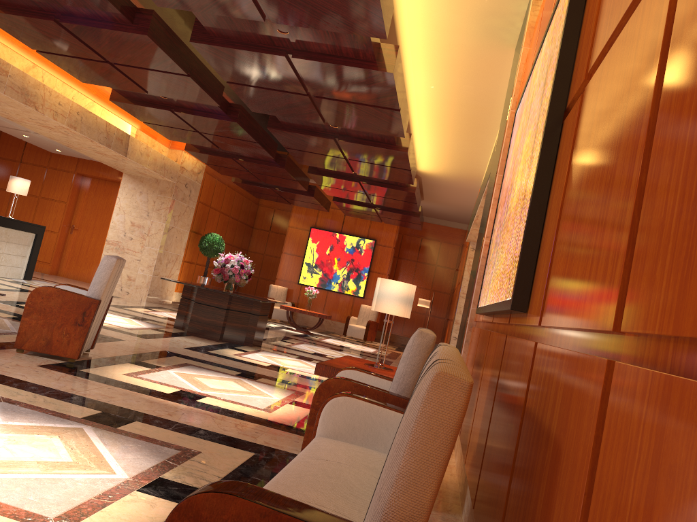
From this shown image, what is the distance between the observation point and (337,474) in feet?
7.31

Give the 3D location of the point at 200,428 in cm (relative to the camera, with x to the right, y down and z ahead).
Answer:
(-98, 127, 398)

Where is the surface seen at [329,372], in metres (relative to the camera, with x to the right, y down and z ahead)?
(-0.14, 0.99, 4.39)

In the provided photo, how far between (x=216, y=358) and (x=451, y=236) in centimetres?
1320

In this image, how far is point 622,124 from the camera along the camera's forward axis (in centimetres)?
130

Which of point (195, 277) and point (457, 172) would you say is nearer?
point (457, 172)

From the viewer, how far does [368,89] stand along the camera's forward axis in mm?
6493

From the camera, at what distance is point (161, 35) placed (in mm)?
6616

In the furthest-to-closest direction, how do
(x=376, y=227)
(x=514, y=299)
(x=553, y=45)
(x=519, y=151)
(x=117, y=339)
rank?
(x=376, y=227), (x=117, y=339), (x=519, y=151), (x=553, y=45), (x=514, y=299)

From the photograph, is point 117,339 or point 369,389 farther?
point 117,339

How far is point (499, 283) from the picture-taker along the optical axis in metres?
2.84

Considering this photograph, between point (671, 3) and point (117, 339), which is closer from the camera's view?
point (671, 3)

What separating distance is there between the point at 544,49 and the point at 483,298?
150cm

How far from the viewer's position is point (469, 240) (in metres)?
12.3

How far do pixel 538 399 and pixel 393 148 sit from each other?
7.37 meters

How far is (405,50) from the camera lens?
7.46m

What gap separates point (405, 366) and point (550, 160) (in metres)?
1.69

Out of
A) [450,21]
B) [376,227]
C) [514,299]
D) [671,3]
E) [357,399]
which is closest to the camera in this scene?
[671,3]

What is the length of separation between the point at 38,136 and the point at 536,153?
12.6 metres

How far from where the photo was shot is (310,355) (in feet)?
32.3

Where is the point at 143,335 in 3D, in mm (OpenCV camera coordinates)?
(-2673, 1289, 7882)

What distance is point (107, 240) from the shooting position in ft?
44.7

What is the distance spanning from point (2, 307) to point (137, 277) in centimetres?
585
